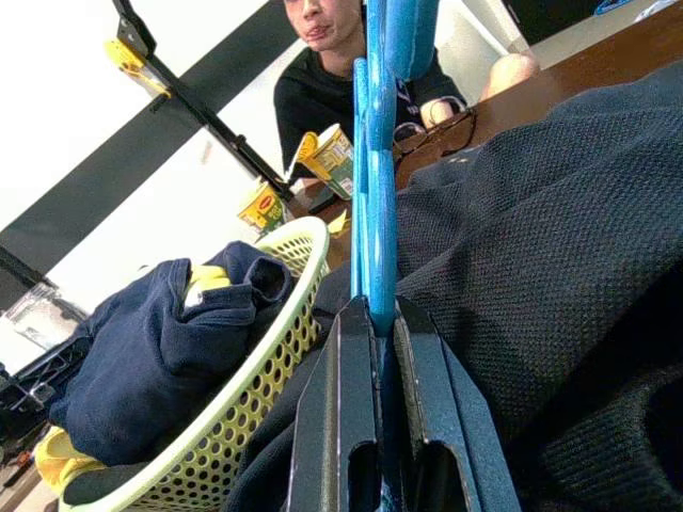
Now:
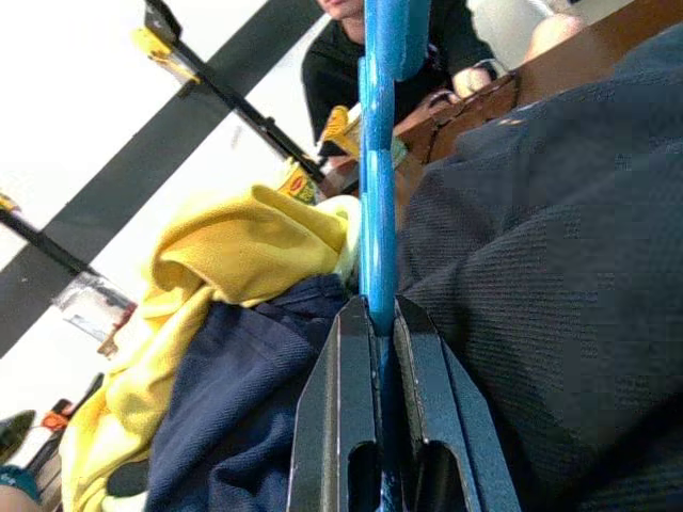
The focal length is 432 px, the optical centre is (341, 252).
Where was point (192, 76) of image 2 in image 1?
[164, 90]
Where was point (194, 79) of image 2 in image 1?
[166, 93]
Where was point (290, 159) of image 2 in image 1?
[260, 178]
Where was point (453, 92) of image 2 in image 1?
[418, 122]
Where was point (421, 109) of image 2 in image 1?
hidden
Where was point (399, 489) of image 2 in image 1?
on the gripper
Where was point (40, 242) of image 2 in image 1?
out of view
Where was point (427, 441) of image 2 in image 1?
on the gripper
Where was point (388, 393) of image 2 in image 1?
on the gripper
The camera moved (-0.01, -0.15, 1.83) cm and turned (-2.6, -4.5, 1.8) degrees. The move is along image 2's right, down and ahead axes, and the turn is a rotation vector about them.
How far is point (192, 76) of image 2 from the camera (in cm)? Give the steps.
In image 1: (164, 90)
Lens distortion: small
Without the rotation = (164, 90) rotated by (2.6, 4.5, -1.8) degrees = (195, 77)
Shift in x = 195 - 192 = 3 px, too small to triangulate
Depth ≈ 93.7 cm
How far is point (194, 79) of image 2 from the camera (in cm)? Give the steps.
In image 1: (166, 93)
Lens distortion: small
Without the rotation = (166, 93) rotated by (2.6, 4.5, -1.8) degrees = (197, 80)
Shift in x = 197 - 194 = 3 px, too small to triangulate
Depth ≈ 94.8 cm
